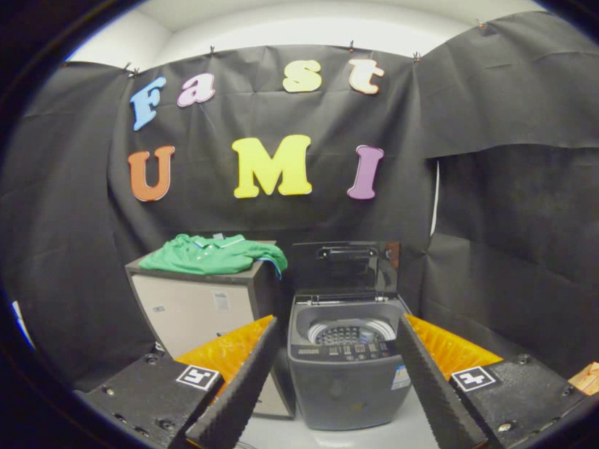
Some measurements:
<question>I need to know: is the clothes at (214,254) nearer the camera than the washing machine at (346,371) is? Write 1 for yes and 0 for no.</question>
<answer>0</answer>
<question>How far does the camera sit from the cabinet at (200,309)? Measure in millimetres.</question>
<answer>524 mm</answer>
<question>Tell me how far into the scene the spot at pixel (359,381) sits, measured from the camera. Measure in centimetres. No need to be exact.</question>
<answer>45 cm</answer>
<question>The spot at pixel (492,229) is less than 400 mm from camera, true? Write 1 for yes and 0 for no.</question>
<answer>0</answer>
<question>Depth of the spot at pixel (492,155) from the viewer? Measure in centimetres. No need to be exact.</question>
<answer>59 cm</answer>
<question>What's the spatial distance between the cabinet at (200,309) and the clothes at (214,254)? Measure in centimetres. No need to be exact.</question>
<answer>17 cm</answer>
